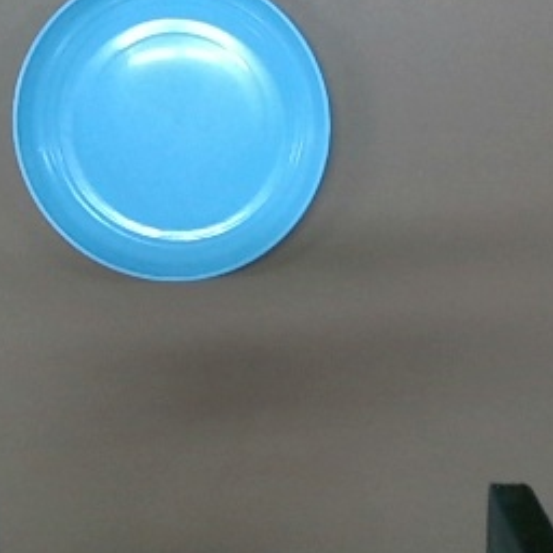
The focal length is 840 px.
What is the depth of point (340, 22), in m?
0.538
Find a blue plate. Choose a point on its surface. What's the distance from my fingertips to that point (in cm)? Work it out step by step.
Where the fingertips would meet: pixel (243, 503), depth ≈ 16.4 cm
Blue plate: pixel (171, 96), depth ≈ 53.5 cm
Ahead = object depth − fingertip depth = 53.5 − 16.4 = 37.1 cm
Right of the fingertips ≈ -6.9 cm
Down from the fingertips ≈ -12.0 cm
Total distance = √(ahead² + right² + down²) = √(37.1² + (-6.9)² + (-12.0)²) = 39.6 cm
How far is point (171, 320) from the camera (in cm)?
56.4
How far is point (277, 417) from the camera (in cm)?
57.5
